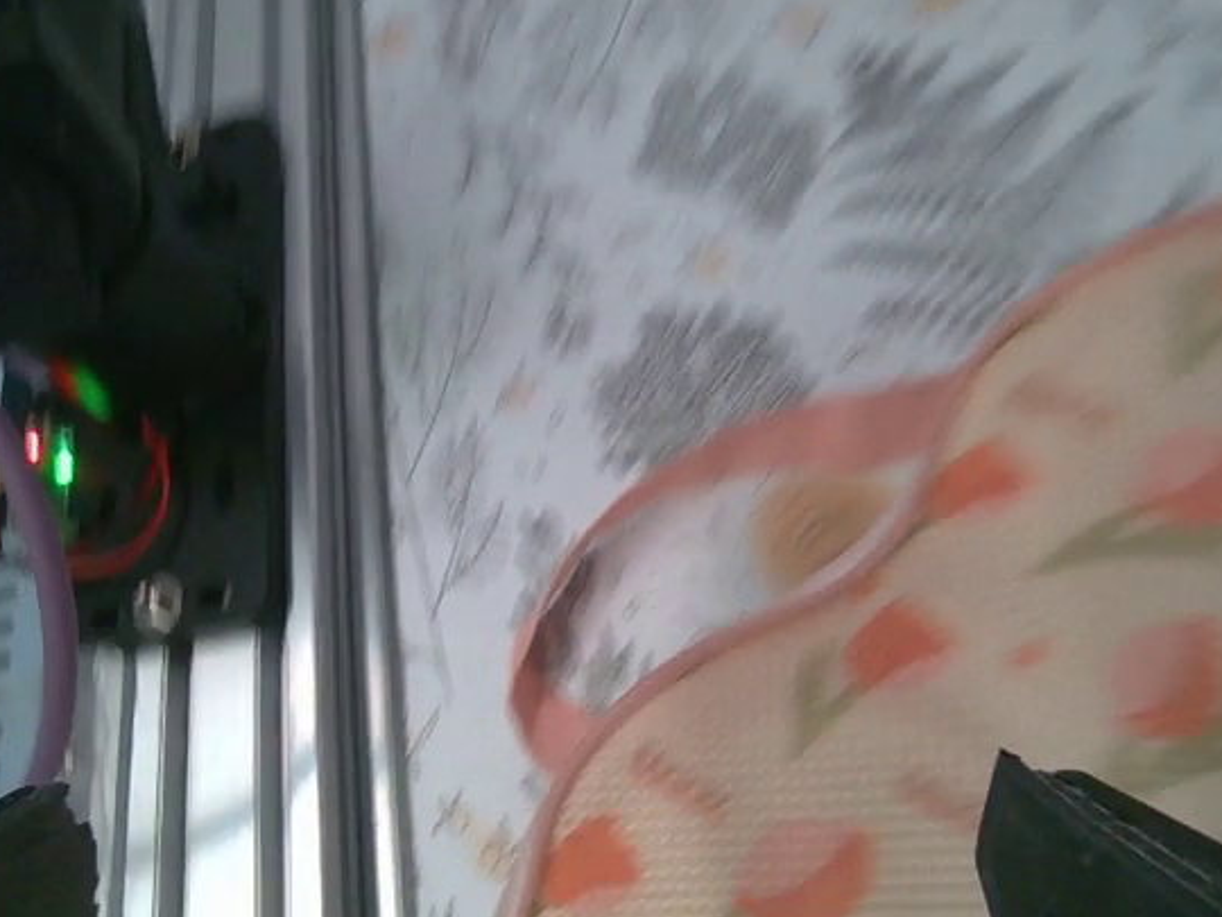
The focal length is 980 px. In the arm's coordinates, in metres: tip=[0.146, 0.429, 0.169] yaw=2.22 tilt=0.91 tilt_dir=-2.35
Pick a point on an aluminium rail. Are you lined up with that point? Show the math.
Aluminium rail: at (322, 392)
Spot straight below the gripper: (676, 908)
Gap right in the picture ≈ -0.105 m
Gap up in the picture ≈ 0.154 m
Picture right, in the arm's axes = (cos(yaw), sin(yaw)) = (cos(2.22), sin(2.22)) = (-0.605, 0.797)
Picture up, in the arm's axes = (-sin(yaw), cos(yaw)) = (-0.797, -0.605)
Move = gap right × picture right + gap up × picture up = -0.105 × (-0.605, 0.797) + 0.154 × (-0.797, -0.605) = (-0.059, -0.177) m
Target = tip + move = (0.146, 0.429) + (-0.059, -0.177) = (0.087, 0.252) m
Distance to move = √((-0.059)² + (-0.177)²) = 0.187 m
Lined up (within 0.02 m)? 0.187 ≥ 0.02, so no
